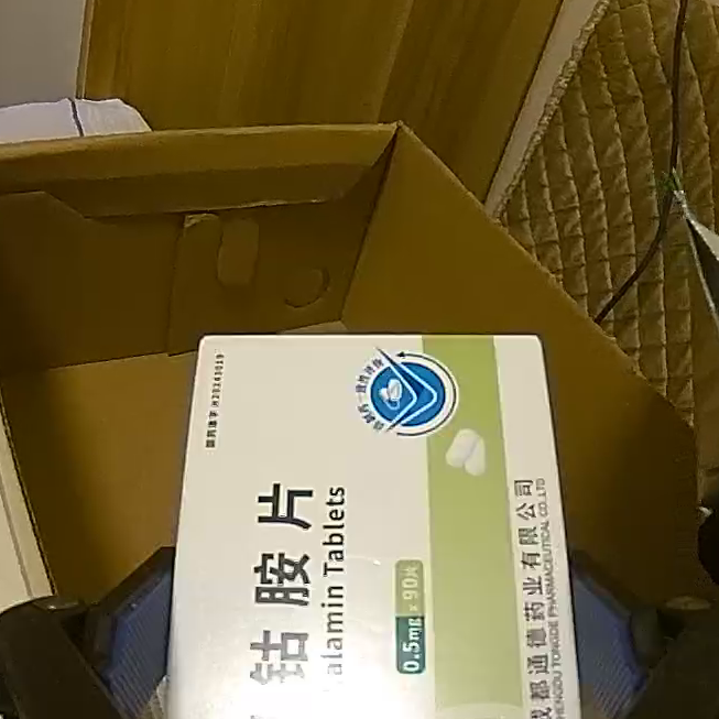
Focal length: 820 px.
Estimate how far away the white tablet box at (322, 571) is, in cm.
14.3
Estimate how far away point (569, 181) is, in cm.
77.8
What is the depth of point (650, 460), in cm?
29.4
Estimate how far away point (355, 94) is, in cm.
75.9
